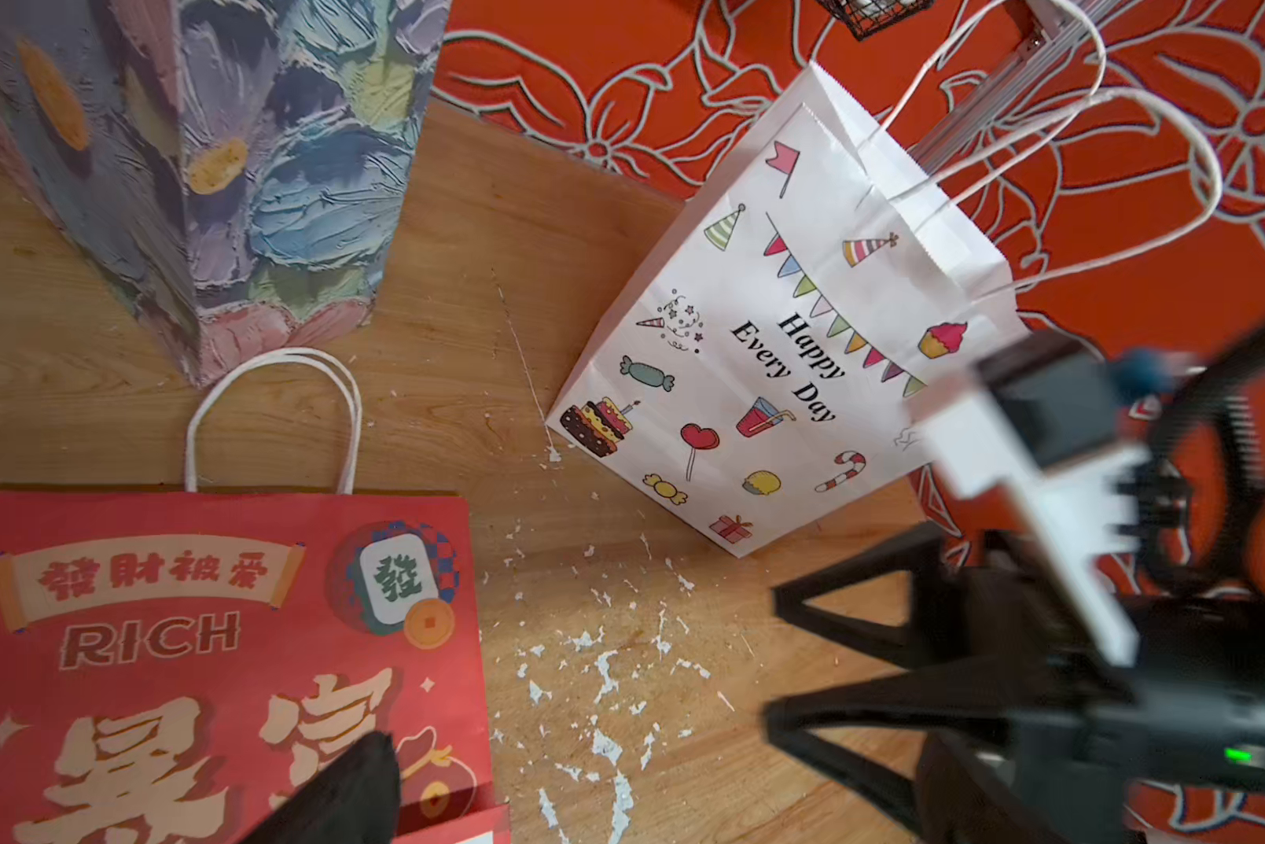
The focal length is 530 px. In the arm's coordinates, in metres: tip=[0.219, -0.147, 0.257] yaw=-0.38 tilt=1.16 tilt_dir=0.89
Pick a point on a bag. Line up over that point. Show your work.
Bag: pixel (170, 646)
Where the gripper would land: (384, 808)
Offset right in the picture ≈ -0.108 m
Offset up in the picture ≈ 0.057 m
Picture right, in the arm's axes = (cos(yaw), sin(yaw)) = (cos(-0.38), sin(-0.38)) = (0.929, -0.371)
Picture up, in the arm's axes = (-sin(yaw), cos(yaw)) = (0.371, 0.929)
Move = offset right × picture right + offset up × picture up = -0.108 × (0.929, -0.371) + 0.057 × (0.371, 0.929) = (-0.079, 0.093) m
Goal = tip + move = (0.219, -0.147) + (-0.079, 0.093) = (0.140, -0.054) m
Distance to move = √((-0.079)² + 0.093²) = 0.122 m
Lined up already (within 0.02 m)? 0.122 ≥ 0.02, so no
